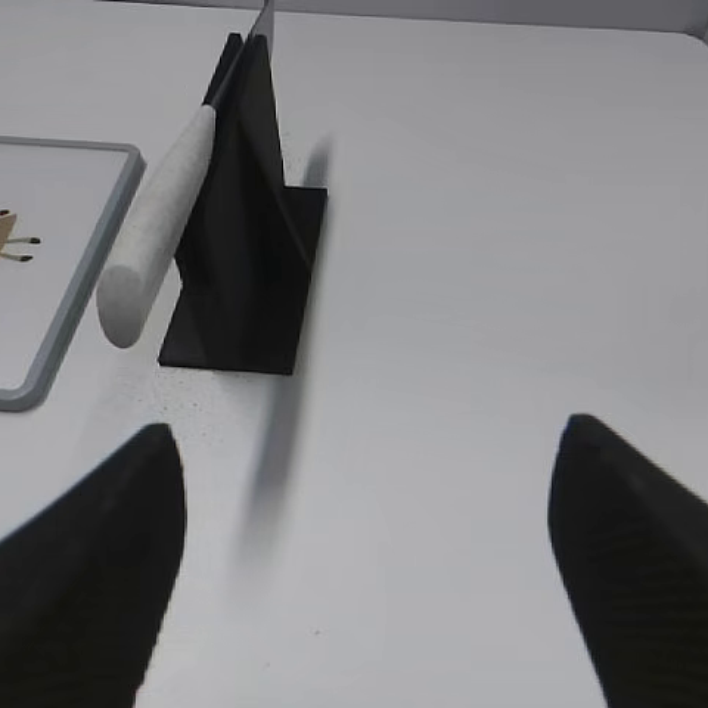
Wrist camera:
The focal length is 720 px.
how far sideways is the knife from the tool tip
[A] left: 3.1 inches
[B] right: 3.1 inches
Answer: A
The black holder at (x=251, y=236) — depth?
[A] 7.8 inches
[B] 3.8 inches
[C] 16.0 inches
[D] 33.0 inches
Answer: C
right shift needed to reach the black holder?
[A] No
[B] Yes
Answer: A
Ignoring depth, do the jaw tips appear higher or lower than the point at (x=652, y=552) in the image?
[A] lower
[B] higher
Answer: B
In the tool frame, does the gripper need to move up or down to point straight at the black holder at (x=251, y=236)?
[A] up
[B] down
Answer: B
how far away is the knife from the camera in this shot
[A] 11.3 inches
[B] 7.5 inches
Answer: A
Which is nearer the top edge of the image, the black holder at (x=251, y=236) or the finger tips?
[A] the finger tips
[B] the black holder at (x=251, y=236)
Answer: B
